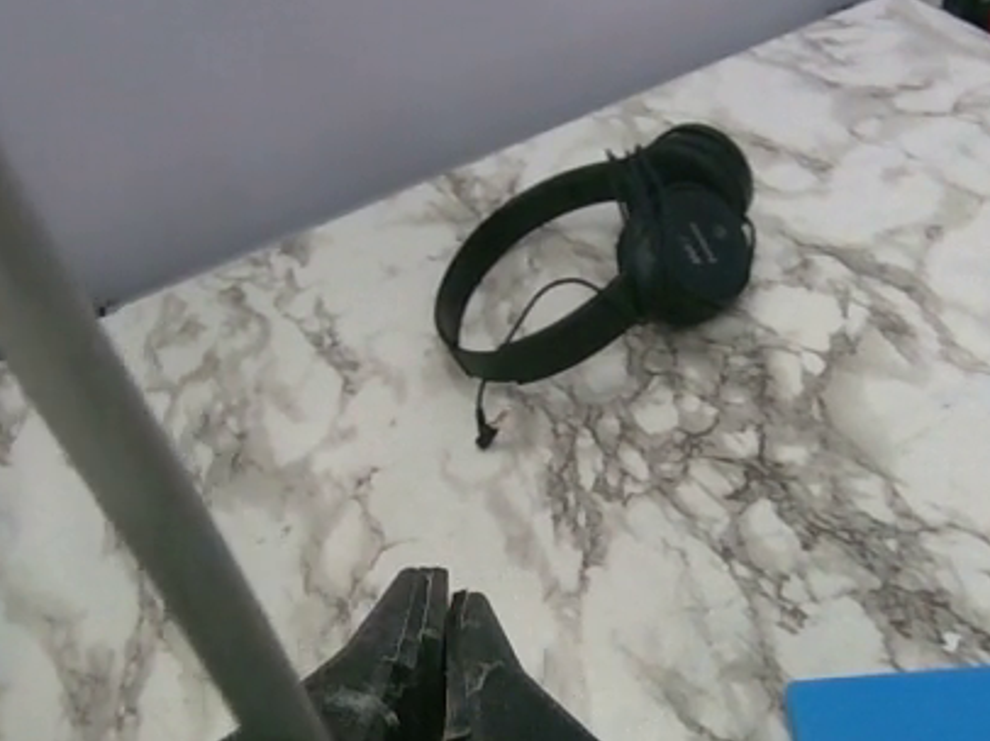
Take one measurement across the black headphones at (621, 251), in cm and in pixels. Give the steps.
Actual size ≈ 18.1 cm
Endpoints: (438, 326), (750, 200)
Size in the image = √((750 − 438)² + (326 − 200)²) = 336 px
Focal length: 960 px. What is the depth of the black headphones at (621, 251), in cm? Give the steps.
Depth = focal length × actual size / size in the image = 960 × 18.1 / 336 = 51.7 cm
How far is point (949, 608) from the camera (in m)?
0.37
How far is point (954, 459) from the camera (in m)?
0.42
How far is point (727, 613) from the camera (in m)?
0.39
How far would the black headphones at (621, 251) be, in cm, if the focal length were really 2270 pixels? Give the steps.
Depth = focal length × actual size / size in the image = 2270 × 18.1 / 336 = 122.3 cm
